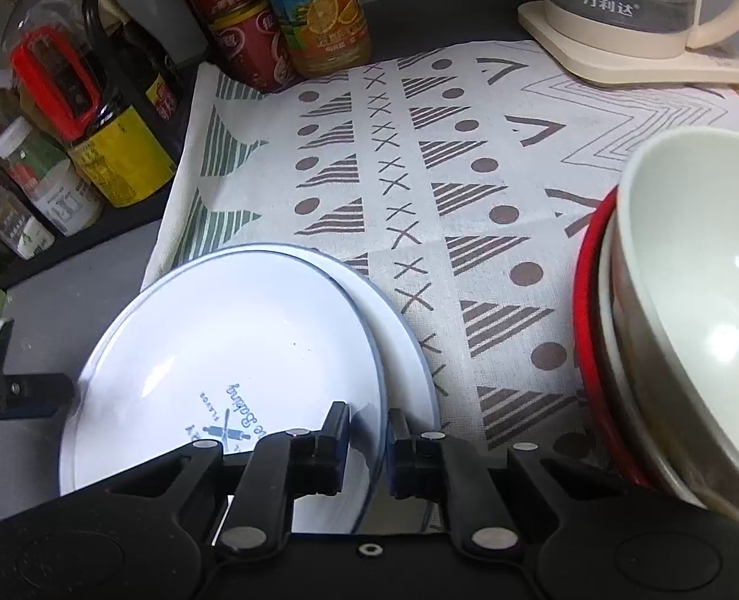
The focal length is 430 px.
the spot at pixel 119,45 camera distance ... 241mm
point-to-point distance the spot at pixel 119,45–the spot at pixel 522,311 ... 335mm
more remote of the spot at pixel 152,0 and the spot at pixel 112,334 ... The spot at pixel 152,0
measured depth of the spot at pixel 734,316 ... 147mm
